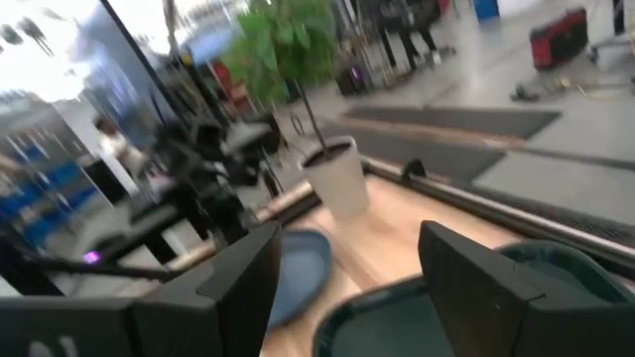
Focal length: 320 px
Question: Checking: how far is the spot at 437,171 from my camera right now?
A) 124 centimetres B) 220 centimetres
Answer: B

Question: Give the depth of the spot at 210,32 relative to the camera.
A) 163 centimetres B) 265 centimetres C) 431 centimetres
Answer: C

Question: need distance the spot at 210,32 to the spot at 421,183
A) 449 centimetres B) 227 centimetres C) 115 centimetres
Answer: A

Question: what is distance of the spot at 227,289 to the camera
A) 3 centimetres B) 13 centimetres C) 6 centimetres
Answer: C

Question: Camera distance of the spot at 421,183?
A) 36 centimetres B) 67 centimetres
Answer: B

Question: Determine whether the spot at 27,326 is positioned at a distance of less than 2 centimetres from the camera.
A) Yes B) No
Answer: B

